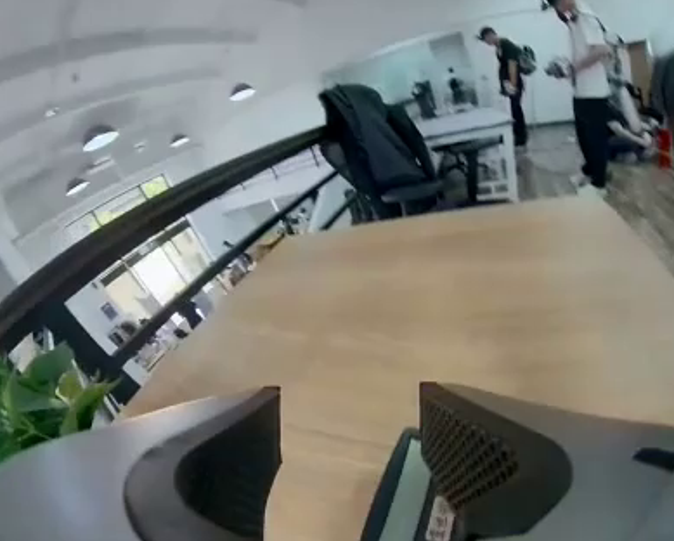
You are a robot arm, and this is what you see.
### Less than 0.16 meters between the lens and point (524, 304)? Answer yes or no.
no

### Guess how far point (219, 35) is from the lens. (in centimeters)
About 405.3 centimeters.

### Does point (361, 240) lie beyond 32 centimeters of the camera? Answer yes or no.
yes

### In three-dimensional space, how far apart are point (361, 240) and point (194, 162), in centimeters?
Straight line: 951.7 centimeters.

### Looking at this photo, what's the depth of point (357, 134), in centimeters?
Its depth is about 111.0 centimeters.

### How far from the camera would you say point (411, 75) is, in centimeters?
497.4 centimeters or so.

